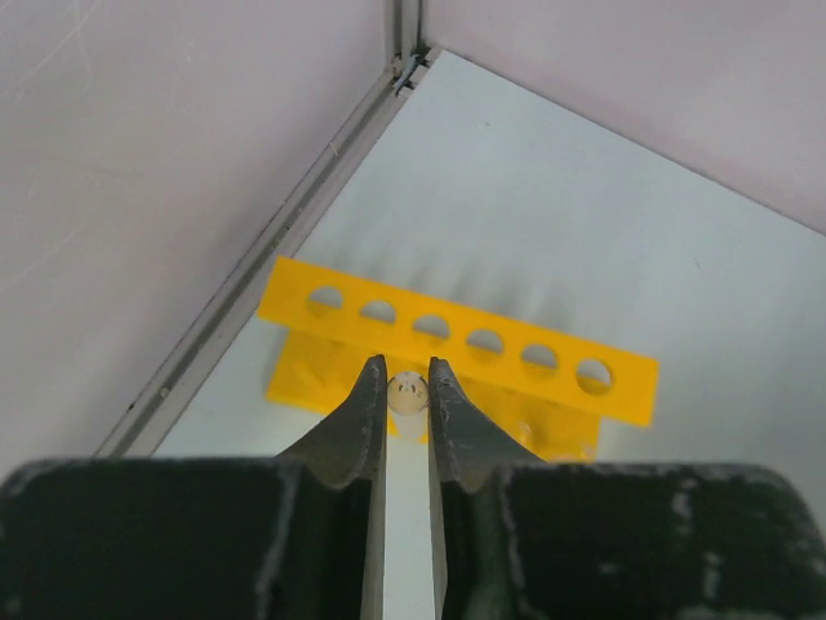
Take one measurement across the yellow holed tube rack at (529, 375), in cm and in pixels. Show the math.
Actual span ≈ 23.5 cm
Edge pixels: (289, 332), (648, 424)
Apparent span = √((648 − 289)² + (424 − 332)²) = 371 px
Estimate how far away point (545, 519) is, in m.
0.032
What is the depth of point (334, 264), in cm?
38.9
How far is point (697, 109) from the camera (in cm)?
39.5
